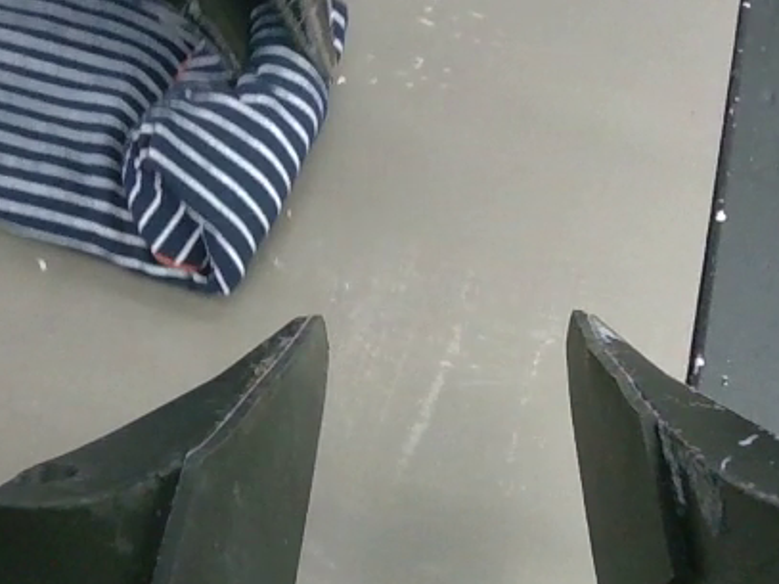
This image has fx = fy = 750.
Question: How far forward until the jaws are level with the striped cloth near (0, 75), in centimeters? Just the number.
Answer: 10.1

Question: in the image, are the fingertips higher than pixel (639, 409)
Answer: yes

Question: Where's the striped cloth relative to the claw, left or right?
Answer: left

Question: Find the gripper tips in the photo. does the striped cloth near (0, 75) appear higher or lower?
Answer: higher

